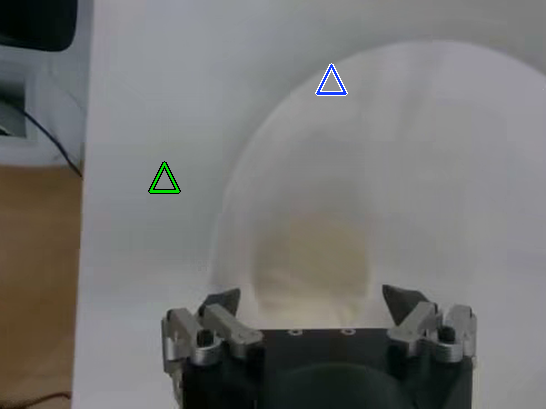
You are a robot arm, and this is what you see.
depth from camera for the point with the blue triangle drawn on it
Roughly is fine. approximately 24 centimetres
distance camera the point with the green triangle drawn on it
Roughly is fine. approximately 25 centimetres
